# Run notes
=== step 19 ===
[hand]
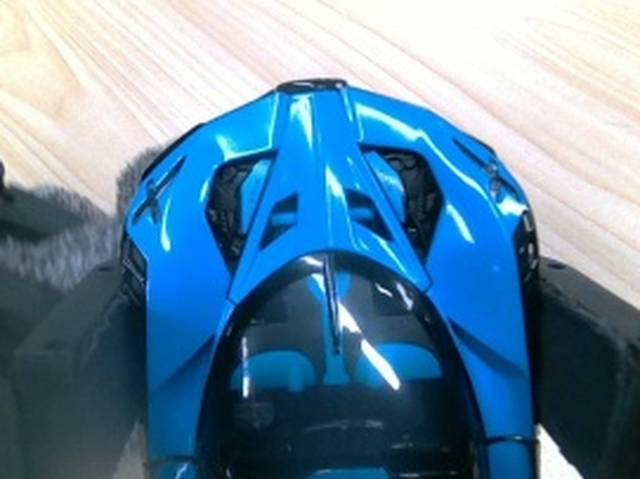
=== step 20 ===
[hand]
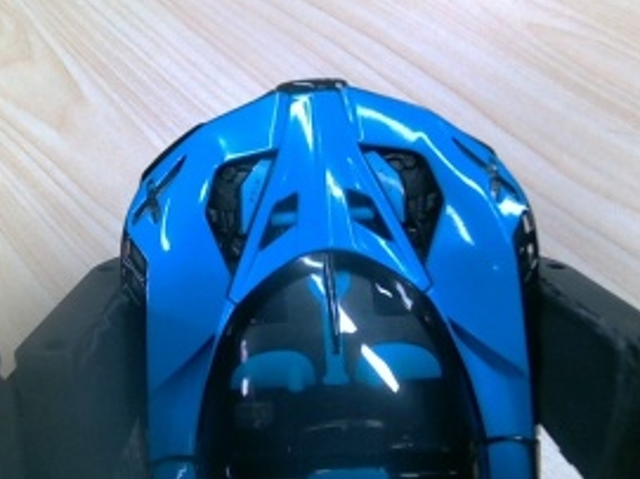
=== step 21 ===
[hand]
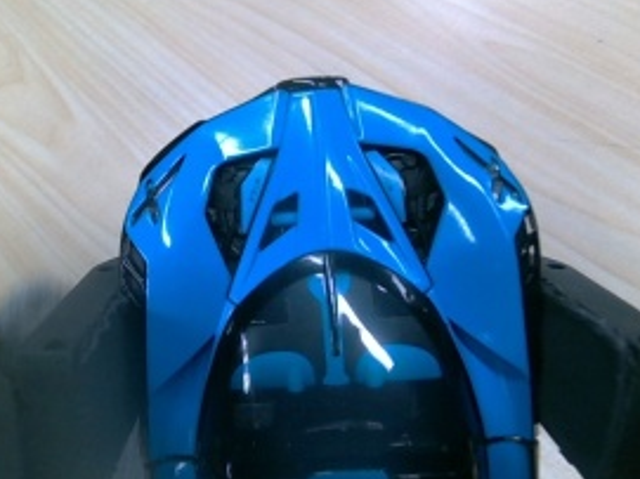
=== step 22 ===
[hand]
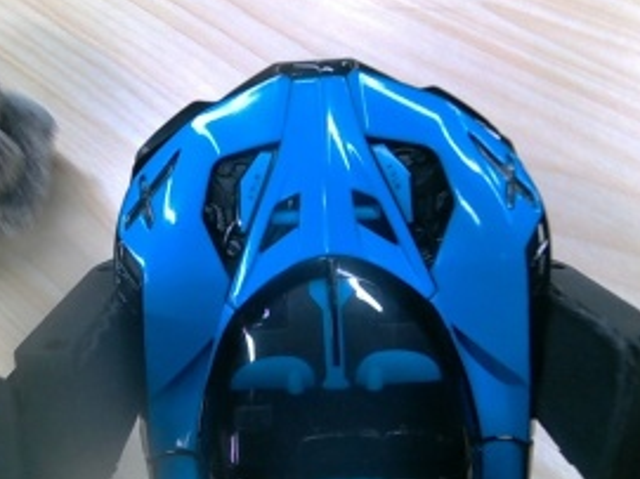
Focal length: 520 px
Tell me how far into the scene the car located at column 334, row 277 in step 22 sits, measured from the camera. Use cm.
around 6.9 centimetres

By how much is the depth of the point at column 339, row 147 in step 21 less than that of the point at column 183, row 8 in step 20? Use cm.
18.4 centimetres

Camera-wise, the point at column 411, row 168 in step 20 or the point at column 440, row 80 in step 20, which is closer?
the point at column 411, row 168 in step 20

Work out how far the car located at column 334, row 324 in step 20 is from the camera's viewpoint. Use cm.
around 7.5 centimetres

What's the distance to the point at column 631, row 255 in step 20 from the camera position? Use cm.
around 19.2 centimetres

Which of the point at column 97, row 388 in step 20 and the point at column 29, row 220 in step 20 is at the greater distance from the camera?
the point at column 29, row 220 in step 20

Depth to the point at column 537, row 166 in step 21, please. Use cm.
around 22.3 centimetres

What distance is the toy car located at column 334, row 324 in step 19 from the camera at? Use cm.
around 6.7 centimetres

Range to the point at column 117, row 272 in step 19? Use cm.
around 7.9 centimetres

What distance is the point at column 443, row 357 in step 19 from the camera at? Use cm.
around 6.8 centimetres

